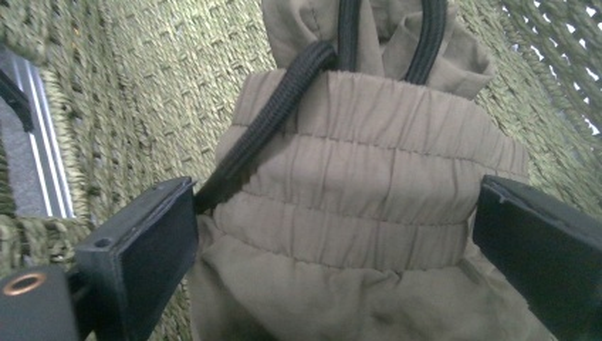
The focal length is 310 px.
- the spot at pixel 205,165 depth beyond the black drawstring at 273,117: 126 millimeters.
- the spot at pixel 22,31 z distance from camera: 141 millimeters.
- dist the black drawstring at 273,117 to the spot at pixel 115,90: 182 millimeters.
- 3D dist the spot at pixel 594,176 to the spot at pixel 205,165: 229 millimeters.
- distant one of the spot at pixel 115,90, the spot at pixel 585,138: The spot at pixel 115,90.
